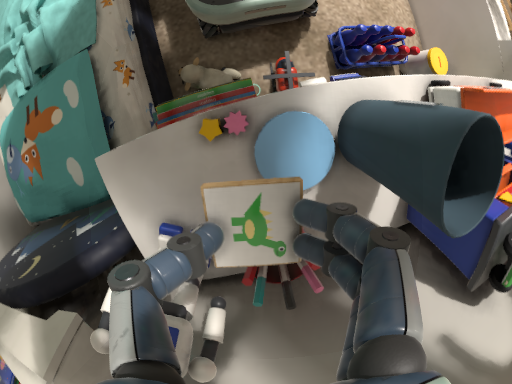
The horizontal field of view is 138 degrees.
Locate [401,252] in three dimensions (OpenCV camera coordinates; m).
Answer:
(0.050, 0.021, 0.059)

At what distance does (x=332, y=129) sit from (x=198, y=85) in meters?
0.648

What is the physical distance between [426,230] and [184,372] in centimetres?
42.6

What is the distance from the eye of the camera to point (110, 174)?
304 mm

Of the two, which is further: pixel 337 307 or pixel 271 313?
pixel 271 313

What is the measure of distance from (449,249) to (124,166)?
1.796 ft

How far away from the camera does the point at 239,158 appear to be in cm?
30.6

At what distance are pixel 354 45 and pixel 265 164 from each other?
817 millimetres

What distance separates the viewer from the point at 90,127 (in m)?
0.448

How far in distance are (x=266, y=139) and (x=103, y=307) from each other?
31.0 centimetres

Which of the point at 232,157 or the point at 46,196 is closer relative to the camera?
the point at 232,157

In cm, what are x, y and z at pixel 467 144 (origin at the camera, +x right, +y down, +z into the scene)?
(23.1, -5.2, 14.6)

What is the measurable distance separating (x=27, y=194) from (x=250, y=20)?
3.422 ft

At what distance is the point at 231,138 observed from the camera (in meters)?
0.294

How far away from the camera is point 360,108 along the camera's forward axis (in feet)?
0.805

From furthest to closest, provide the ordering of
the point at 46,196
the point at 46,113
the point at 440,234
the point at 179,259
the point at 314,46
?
the point at 314,46 > the point at 46,196 > the point at 46,113 > the point at 440,234 > the point at 179,259

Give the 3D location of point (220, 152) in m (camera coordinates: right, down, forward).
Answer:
(-0.051, -0.057, 0.301)

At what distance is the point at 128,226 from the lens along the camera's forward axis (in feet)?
1.132

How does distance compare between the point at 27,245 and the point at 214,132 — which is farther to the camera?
the point at 27,245

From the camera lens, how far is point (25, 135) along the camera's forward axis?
384 mm

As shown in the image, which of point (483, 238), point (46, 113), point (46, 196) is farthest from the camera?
point (46, 196)

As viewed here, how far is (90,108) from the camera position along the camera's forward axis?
1.444 feet

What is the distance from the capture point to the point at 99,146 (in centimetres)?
47.9
